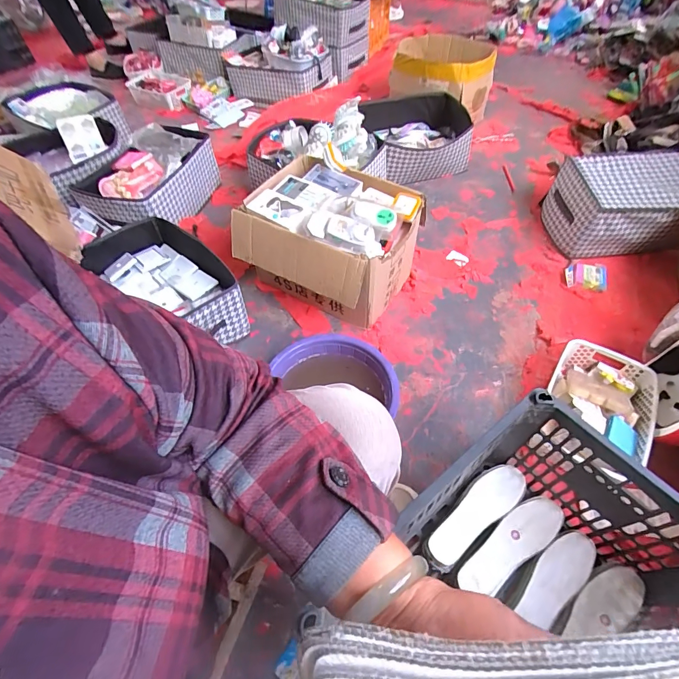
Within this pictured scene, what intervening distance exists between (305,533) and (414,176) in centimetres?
143.4

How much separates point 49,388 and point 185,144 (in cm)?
157.6

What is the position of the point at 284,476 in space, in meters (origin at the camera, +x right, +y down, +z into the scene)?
(-0.041, 0.104, 0.287)

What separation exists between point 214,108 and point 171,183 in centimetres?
103.1

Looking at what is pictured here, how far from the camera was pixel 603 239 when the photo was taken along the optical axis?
3.674 feet

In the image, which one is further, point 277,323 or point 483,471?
point 277,323

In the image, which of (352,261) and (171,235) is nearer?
(352,261)

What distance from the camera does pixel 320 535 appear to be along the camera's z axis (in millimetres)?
265

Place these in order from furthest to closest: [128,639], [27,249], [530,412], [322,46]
[322,46], [530,412], [128,639], [27,249]

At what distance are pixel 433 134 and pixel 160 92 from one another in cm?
165.9

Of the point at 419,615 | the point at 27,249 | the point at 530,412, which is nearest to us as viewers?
the point at 27,249

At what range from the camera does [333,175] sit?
1011 mm

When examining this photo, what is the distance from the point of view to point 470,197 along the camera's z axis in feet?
4.636

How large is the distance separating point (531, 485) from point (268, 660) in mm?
568

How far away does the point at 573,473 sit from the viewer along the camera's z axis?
2.097 ft

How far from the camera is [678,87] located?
5.067 feet

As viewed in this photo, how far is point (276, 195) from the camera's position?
3.166ft

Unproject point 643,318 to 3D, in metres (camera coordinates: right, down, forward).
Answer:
(0.863, -0.059, 1.070)

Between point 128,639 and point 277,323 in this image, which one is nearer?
point 128,639

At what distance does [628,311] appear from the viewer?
1.074 m

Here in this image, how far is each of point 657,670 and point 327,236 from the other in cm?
80.2

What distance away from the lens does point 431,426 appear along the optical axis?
2.849 feet

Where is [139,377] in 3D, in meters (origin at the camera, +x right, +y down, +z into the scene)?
(-0.105, 0.020, 0.200)
